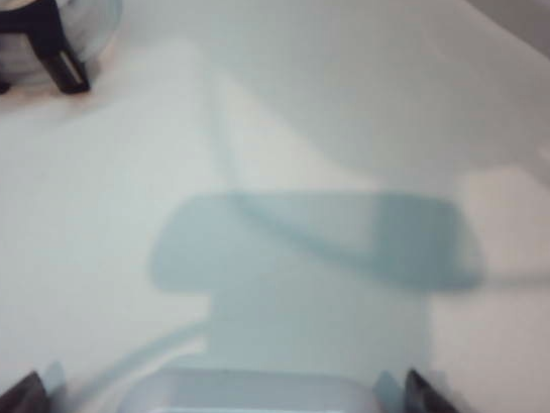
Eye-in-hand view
distance camera pixel (308, 83)
In inches, please.
4.8 inches
I'd like to know the distance between pixel (380, 182) and the case located at (250, 410). In inches, please.
2.4 inches
Please compute the straight-line distance between pixel (308, 83) and pixel (316, 246). In inches, please.
1.7 inches
Distance from camera to the case located at (250, 410): does it exceed 1.7 inches?
Yes
Let me know the depth of pixel (508, 1). In inches, please.
5.2 inches
I want to know how far pixel (316, 246) is from the camera. In inches, please.
4.2 inches
How far into the scene is pixel (431, 354), counting from the camera in inches?
4.0 inches
